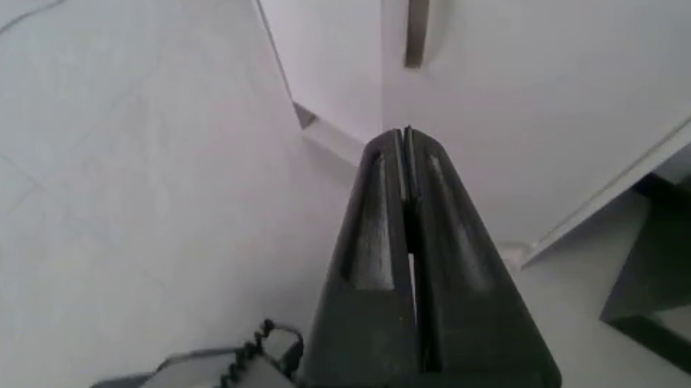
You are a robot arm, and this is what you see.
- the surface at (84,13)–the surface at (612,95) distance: 142.3 cm
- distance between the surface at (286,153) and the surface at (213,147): 18.2 cm
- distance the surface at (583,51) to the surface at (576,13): 4.0 cm
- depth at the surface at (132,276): 107.5 cm
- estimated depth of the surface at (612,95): 40.4 cm
